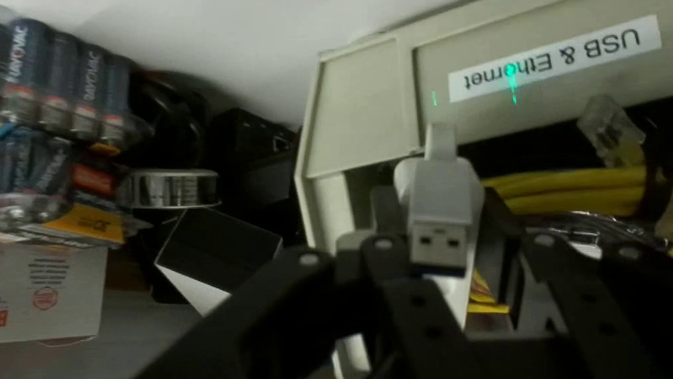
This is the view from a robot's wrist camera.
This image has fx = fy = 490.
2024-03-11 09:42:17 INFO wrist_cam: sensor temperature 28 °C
The label located at 556,57 closer than the spot at 194,130? Yes or no?
yes
what is distance of the spot at 495,207 to the camera
Answer in a sentence.
The estimated depth of the spot at 495,207 from the camera is 14.9 centimetres.
How much farther into the scene does the spot at 574,99 lie than the spot at 455,256? Answer in a sentence.
Compared with the spot at 455,256, the spot at 574,99 is farther from the lens by 4.0 centimetres.
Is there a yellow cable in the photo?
Yes, there is a yellow cable on the right side.
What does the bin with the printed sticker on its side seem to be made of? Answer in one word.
Plastic
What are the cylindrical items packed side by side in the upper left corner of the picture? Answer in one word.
Batteries
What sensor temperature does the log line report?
28 °C
Depth estimate for the spot at 468,81, please. Answer in a sentence.
Relative to the camera, the spot at 468,81 sits at a depth of 19.2 centimetres.
